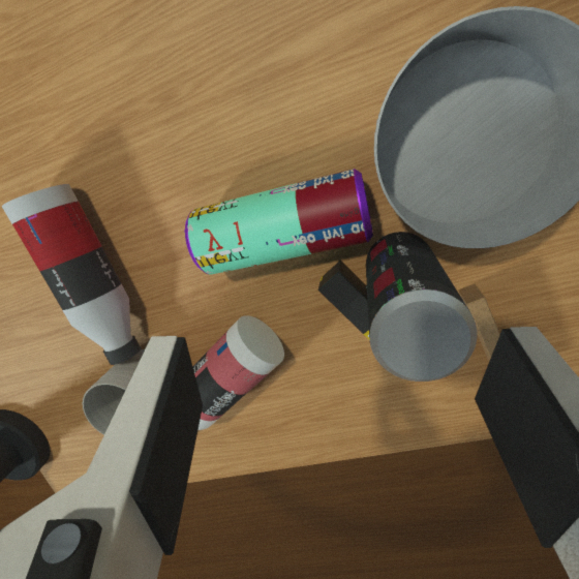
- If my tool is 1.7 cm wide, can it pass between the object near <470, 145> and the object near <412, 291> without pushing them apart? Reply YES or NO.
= NO
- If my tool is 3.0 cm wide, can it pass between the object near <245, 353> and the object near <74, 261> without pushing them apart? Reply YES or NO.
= YES
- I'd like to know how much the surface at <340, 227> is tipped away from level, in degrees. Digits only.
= 16
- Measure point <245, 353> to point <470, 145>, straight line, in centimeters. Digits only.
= 22.8
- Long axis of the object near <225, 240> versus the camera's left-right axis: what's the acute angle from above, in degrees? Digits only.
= 15
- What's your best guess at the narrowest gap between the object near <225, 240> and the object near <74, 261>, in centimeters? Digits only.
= 8.8
